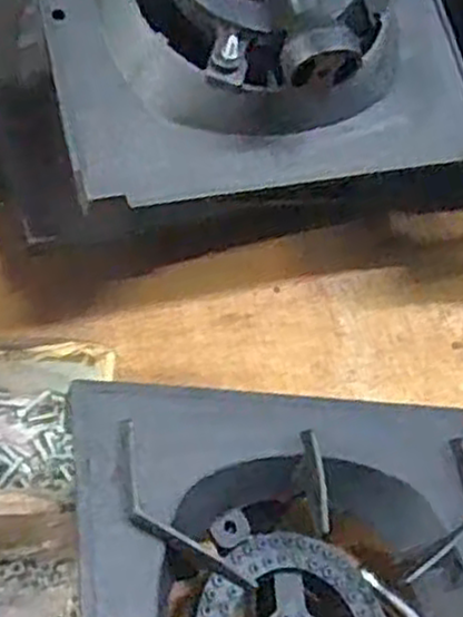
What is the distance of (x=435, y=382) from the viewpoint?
67.7 centimetres

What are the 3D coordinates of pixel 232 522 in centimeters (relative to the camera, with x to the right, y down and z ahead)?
(0.0, 13.3, 51.8)

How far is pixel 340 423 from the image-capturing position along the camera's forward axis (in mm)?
554

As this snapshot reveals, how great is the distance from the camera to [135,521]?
0.450 m

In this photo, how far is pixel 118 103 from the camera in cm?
54.6

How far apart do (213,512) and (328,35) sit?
29.7 cm

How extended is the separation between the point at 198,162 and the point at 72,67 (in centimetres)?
10.2

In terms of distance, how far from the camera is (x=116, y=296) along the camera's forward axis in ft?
2.302

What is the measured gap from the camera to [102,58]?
554mm

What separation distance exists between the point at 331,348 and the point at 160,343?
13.9cm

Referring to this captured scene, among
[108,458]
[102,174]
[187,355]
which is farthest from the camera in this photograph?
[187,355]

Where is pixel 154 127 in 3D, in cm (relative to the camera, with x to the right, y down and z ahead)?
(-5.1, -11.9, 55.0)

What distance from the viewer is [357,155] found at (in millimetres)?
590

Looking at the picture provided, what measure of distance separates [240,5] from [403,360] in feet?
1.022

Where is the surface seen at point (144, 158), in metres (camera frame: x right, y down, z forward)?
(-0.056, -0.097, 0.540)

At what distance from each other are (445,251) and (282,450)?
33.0cm

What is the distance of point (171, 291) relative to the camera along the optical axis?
0.709m

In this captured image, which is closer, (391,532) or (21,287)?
(391,532)

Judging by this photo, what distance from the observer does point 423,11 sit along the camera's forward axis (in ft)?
2.054

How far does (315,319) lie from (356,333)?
36 millimetres

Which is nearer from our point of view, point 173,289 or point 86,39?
point 86,39

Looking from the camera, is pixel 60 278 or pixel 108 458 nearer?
pixel 108 458

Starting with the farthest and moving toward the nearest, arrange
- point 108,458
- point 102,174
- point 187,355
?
point 187,355, point 102,174, point 108,458
